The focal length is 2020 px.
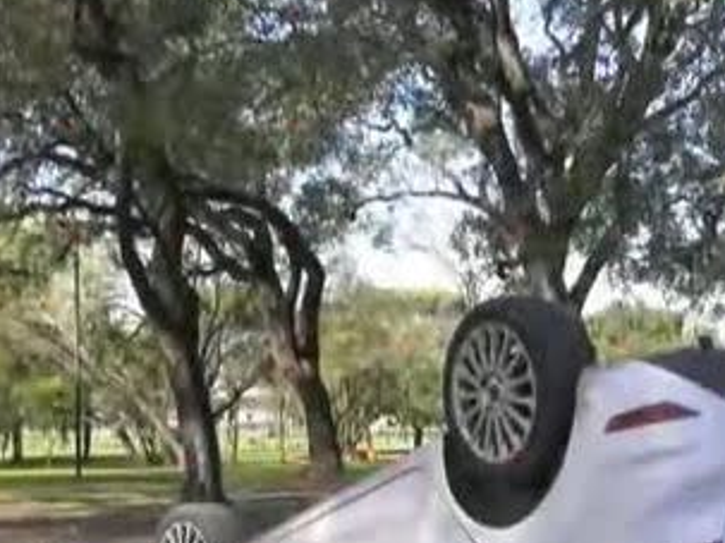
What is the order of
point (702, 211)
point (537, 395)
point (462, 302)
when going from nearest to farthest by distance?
1. point (537, 395)
2. point (702, 211)
3. point (462, 302)

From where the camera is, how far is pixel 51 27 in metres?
26.4

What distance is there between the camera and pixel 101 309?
6256 centimetres

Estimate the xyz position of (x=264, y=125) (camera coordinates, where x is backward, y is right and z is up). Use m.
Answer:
(-25.09, -1.19, 1.79)

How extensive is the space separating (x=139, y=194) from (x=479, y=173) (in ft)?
17.4

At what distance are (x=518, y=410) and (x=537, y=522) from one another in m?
0.40

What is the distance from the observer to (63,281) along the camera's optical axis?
61976 millimetres

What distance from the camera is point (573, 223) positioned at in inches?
1024

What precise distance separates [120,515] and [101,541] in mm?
5451

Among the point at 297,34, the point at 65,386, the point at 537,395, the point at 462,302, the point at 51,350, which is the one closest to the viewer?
the point at 537,395

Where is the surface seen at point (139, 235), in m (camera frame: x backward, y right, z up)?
(-33.33, -3.59, 0.57)

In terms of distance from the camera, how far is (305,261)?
111 feet

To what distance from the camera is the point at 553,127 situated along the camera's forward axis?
2615cm

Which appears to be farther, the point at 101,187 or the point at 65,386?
the point at 65,386

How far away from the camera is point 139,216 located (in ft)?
104

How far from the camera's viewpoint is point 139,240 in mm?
35014

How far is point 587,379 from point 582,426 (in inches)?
6.7

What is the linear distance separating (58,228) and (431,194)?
7614mm

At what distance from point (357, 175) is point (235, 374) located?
37059 mm

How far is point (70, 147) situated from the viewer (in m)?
32.1

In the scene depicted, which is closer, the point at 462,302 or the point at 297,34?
the point at 297,34

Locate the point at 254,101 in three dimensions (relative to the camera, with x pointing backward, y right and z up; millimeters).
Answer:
(-23827, -1241, 1974)
